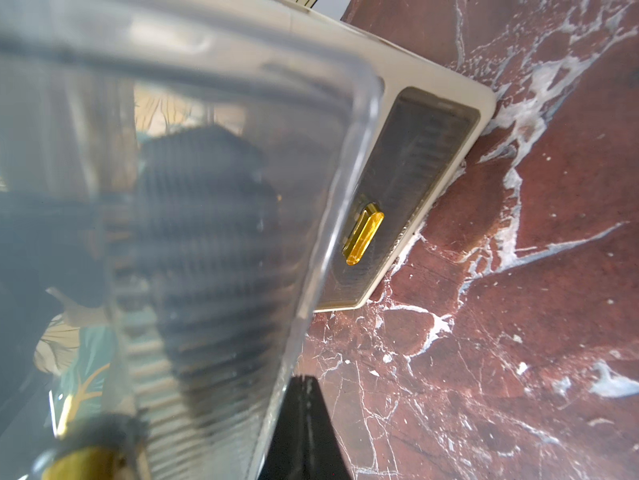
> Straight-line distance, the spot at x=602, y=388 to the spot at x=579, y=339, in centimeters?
Just about 2.1 cm.
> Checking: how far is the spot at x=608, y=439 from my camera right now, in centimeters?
13.5 cm, roughly.
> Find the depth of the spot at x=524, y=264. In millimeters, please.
166 mm or so.
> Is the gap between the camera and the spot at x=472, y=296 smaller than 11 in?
Yes.
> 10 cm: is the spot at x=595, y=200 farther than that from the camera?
Yes.
